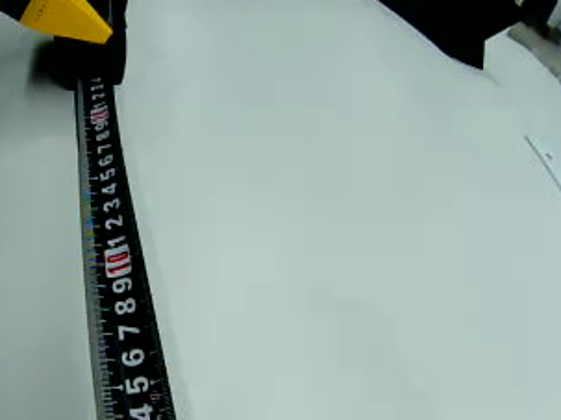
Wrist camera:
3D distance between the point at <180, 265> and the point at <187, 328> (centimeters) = 2.9
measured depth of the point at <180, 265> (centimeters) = 16.1
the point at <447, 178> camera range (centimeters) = 26.1
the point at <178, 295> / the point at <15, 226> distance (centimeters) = 8.5
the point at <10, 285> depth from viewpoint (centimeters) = 13.3
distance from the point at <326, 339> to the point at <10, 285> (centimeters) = 13.8
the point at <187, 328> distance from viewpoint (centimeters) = 14.5
